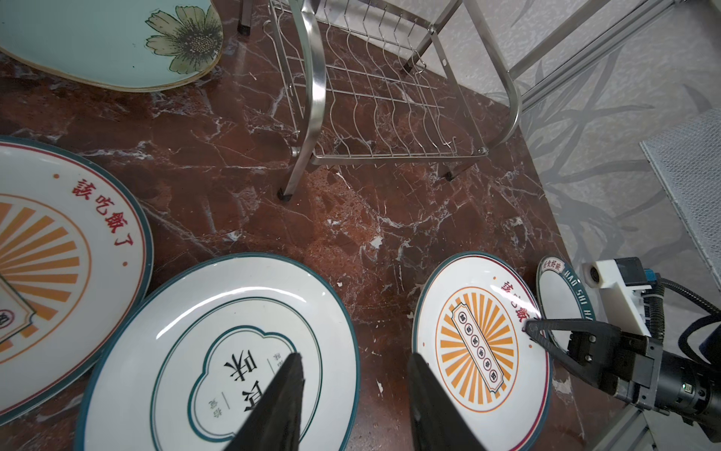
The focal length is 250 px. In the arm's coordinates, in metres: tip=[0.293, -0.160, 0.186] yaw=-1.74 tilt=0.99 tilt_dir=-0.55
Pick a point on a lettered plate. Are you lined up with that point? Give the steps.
Lettered plate: pixel (183, 374)
Going straight down, the gripper lands at: (262, 358)
Error right in the image ≈ -0.058 m
Error up in the image ≈ -0.011 m
Image right, in the arm's axes = (cos(yaw), sin(yaw)) = (cos(-1.74), sin(-1.74)) = (-0.168, -0.986)
Image up, in the arm's axes = (-sin(yaw), cos(yaw)) = (0.986, -0.168)
Move = error right * image right + error up * image up = -0.058 * (-0.168, -0.986) + (-0.011) * (0.986, -0.168) = (-0.001, 0.059) m
New position = tip + move = (0.293, -0.160) + (-0.001, 0.059) = (0.292, -0.101) m
Distance to move = sqrt((-0.001)^2 + 0.059^2) = 0.059 m
Lined up (within 0.02 m)? 0.059 >= 0.02, so no
